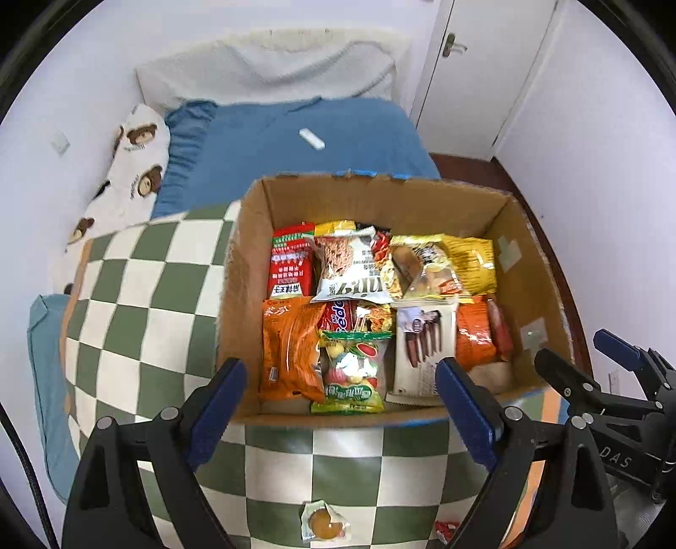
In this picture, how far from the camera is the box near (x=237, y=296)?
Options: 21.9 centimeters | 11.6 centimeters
21.9 centimeters
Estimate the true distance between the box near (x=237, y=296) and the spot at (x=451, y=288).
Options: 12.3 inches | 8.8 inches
8.8 inches
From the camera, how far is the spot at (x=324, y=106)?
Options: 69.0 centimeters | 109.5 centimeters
109.5 centimeters
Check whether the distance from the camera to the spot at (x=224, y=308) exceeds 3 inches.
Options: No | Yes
Yes
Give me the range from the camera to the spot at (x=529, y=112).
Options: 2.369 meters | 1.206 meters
1.206 meters
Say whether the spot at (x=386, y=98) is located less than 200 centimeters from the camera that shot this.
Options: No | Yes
Yes
